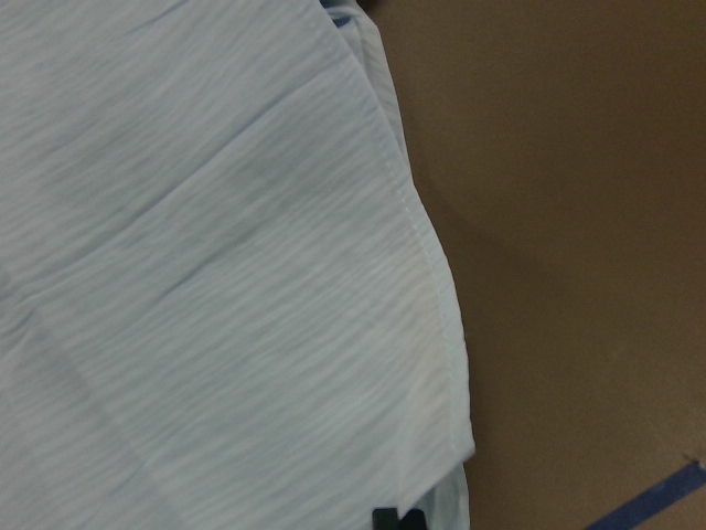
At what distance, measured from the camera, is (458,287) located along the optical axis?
20.1cm

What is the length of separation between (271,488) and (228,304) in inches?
2.87

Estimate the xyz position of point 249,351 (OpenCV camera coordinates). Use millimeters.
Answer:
(-42, 35, 204)

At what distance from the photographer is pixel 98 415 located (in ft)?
0.695

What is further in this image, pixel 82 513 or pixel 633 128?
pixel 82 513

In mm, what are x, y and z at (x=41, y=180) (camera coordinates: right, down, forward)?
(-128, -34, 209)

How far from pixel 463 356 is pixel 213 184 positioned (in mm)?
118

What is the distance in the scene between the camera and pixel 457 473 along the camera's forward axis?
0.555 feet

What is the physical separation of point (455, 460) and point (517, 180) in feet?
0.346

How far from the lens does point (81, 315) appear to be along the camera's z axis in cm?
21.1

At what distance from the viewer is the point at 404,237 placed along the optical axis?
7.91 inches

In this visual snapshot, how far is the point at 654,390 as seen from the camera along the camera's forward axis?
19.6cm

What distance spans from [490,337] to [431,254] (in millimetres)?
40

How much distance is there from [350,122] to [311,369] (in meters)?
0.098

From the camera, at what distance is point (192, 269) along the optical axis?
0.680 feet

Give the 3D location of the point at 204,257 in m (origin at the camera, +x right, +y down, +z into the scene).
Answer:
(-0.061, -0.002, 0.206)

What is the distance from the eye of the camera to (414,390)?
0.186 m

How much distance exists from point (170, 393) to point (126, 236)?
0.218 feet

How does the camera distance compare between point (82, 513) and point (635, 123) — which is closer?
point (635, 123)

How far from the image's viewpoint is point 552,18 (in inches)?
7.58
